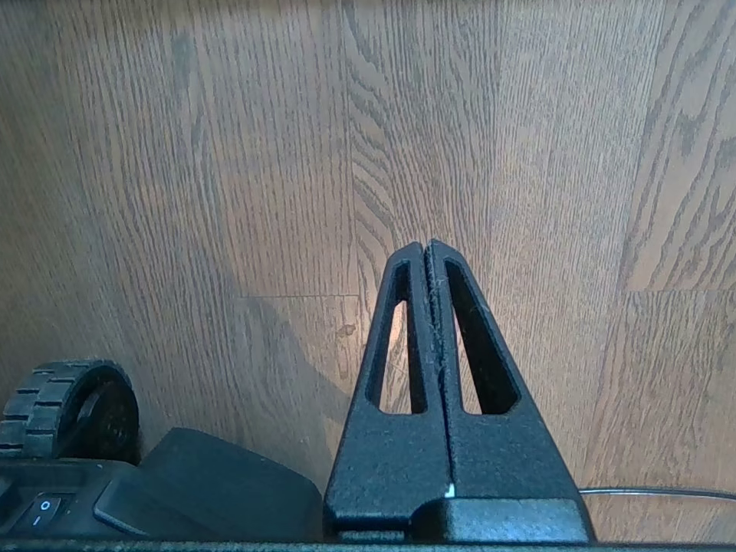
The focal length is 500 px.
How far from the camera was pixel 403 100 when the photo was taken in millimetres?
413

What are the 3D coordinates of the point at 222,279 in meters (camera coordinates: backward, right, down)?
(-0.491, -0.143, 0.003)

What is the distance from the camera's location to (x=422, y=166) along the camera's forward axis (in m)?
0.433

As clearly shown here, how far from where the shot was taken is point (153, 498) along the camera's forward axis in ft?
1.222

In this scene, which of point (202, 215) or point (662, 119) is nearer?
point (662, 119)

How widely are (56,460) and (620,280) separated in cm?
50.3

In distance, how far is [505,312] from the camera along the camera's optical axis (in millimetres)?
480

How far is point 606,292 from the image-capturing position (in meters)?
0.464

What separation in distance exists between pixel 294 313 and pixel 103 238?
0.196 metres

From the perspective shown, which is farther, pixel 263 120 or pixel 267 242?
pixel 267 242

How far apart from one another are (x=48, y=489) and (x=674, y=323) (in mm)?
552

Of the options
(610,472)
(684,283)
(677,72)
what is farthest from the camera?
(610,472)

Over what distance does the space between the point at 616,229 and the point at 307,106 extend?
29.5 cm

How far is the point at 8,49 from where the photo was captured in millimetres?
420

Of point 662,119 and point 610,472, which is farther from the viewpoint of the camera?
point 610,472

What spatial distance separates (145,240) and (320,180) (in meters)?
0.182

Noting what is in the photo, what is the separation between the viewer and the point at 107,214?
1.554ft

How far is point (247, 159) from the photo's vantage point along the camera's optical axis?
0.443 meters

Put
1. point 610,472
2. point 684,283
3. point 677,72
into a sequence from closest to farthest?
point 677,72 → point 684,283 → point 610,472

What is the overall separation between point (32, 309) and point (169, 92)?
0.278 meters

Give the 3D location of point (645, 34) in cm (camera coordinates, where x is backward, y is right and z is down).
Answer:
(-37.9, 21.7, -18.9)

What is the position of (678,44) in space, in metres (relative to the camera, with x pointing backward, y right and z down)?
(-0.380, 0.245, -0.183)

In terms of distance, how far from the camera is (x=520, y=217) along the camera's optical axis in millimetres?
442
